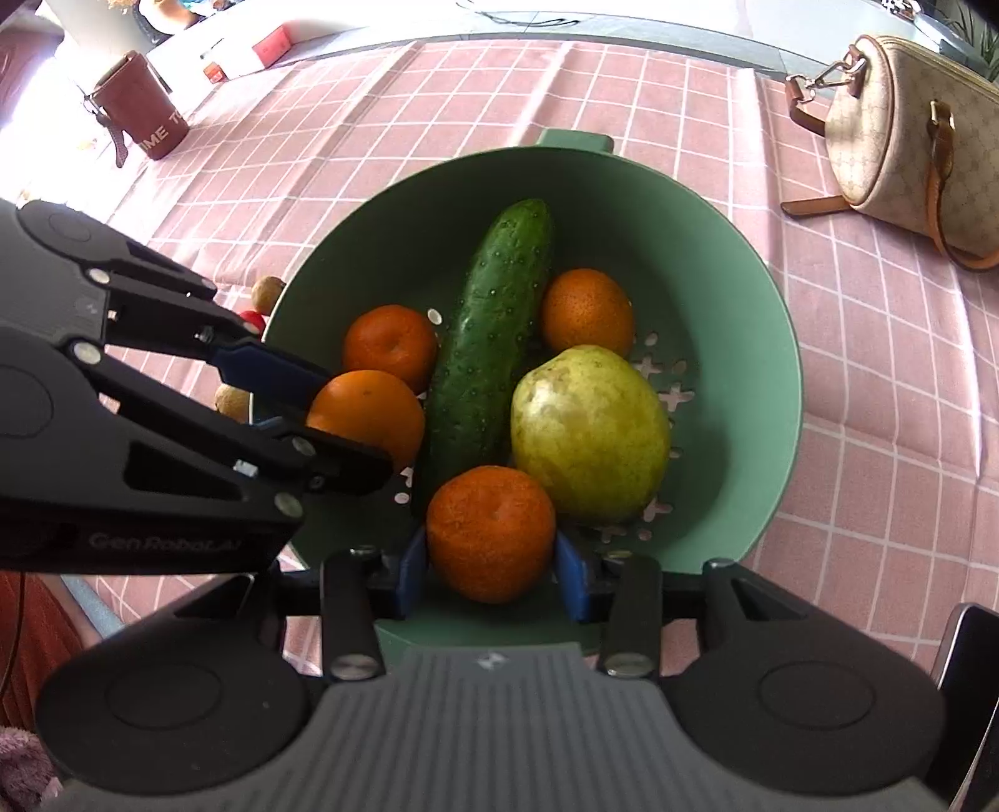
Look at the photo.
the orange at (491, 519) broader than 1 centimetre yes
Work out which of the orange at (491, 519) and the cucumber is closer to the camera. It looks like the orange is nearer.
